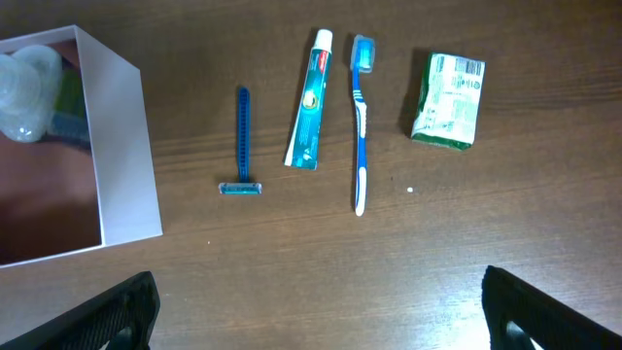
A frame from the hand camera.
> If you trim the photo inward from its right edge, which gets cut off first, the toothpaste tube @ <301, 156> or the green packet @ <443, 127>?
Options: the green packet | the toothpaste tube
the green packet
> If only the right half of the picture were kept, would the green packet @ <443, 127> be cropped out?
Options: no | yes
no
